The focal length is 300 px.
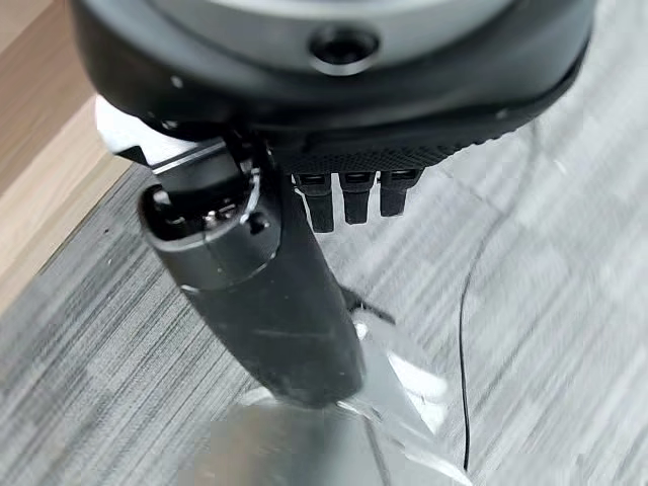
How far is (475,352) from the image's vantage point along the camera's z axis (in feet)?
1.793

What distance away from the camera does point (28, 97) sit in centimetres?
54.7

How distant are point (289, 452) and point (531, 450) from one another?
1.926ft

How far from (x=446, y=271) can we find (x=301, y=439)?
48.0 cm

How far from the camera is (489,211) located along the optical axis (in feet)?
1.881

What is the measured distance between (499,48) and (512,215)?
619mm

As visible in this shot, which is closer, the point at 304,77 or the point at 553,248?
the point at 304,77

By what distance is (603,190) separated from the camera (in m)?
0.572

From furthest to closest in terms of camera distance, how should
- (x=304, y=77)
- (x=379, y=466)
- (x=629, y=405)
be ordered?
(x=629, y=405), (x=379, y=466), (x=304, y=77)

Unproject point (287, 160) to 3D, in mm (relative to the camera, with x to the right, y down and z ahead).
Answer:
(-9, -23, 74)

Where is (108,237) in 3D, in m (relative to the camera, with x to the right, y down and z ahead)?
(-0.405, -0.030, 0.577)

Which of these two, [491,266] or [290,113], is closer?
[290,113]

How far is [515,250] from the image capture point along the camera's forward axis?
0.564 m

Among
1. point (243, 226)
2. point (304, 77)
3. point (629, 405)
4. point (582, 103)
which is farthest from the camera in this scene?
point (582, 103)

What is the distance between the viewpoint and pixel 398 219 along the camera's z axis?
577 mm

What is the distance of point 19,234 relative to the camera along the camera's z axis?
1.707ft

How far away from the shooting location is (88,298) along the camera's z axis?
56.5cm

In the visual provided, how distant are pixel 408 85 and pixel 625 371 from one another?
0.749 meters

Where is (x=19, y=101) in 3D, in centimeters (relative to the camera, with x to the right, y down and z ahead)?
(-55.5, -27.7, 54.7)

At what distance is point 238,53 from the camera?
46 mm

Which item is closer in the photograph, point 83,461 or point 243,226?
point 243,226

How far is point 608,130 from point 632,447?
22.83 inches

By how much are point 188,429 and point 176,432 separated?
0.022 meters
